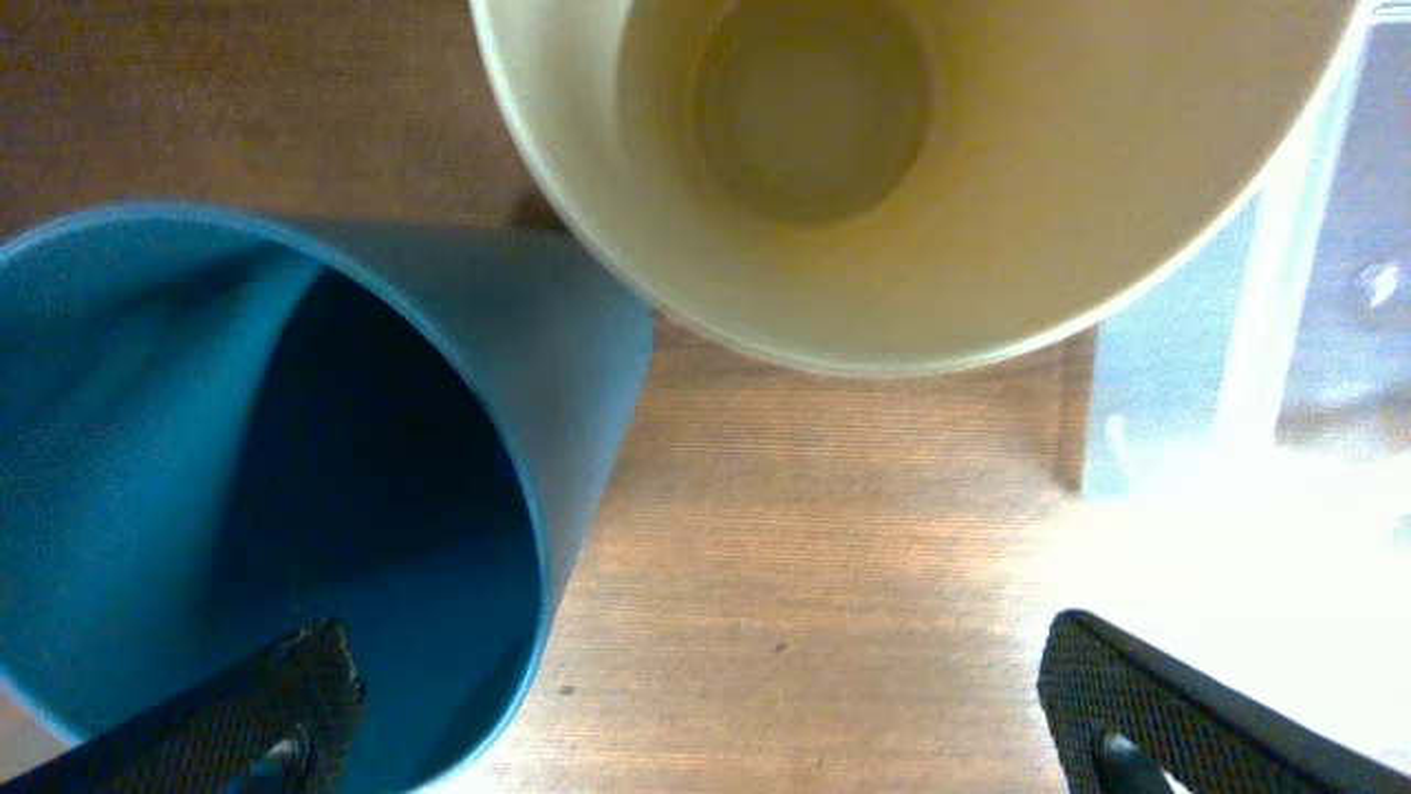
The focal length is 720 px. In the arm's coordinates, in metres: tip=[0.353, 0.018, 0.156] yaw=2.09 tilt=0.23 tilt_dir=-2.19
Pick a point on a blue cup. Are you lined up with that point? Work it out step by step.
Blue cup: at (199, 453)
Going straight down, the gripper lands at: (751, 379)
Error right in the picture: about -0.105 m
Error up in the picture: about 0.010 m, ignoring height (the point only appears below the landing spot because of the viewpoint)
Picture right, in the arm's axes = (cos(yaw), sin(yaw)) = (cos(2.09), sin(2.09)) = (-0.496, 0.868)
Picture up, in the arm's axes = (-sin(yaw), cos(yaw)) = (-0.868, -0.496)
Move = error right * picture right + error up * picture up = -0.105 * (-0.496, 0.868) + 0.010 * (-0.868, -0.496) = (0.043, -0.096) m
New position = tip + move = (0.353, 0.018) + (0.043, -0.096) = (0.396, -0.078) m
Length of the move = sqrt(0.043^2 + (-0.096)^2) = 0.105 m
Lined up (within 0.02 m)? 0.105 >= 0.02, so no
